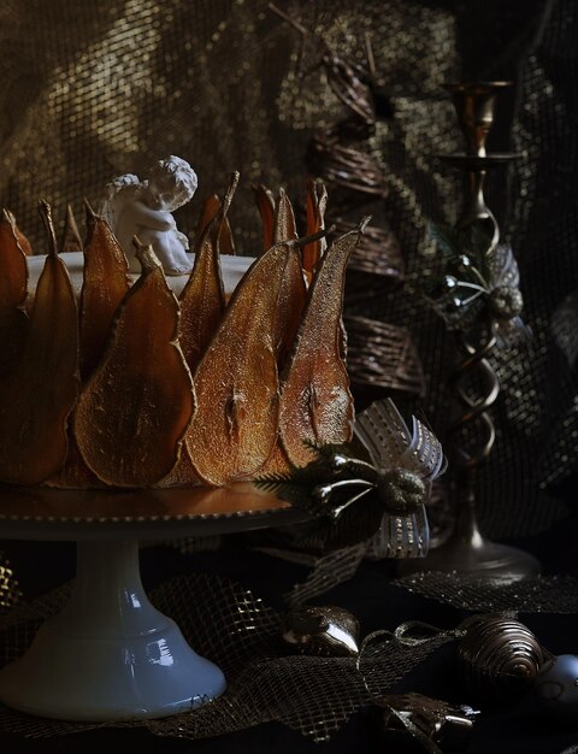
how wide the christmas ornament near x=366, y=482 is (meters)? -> 0.063 m.
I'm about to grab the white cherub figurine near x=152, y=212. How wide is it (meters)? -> 0.048 m.
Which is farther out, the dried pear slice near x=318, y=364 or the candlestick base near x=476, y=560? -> The candlestick base.
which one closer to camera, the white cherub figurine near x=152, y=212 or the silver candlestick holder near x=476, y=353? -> The white cherub figurine.
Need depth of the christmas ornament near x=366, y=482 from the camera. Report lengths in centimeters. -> 89.5 cm.
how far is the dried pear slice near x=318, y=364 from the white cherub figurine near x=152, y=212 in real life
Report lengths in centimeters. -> 9.8 cm.
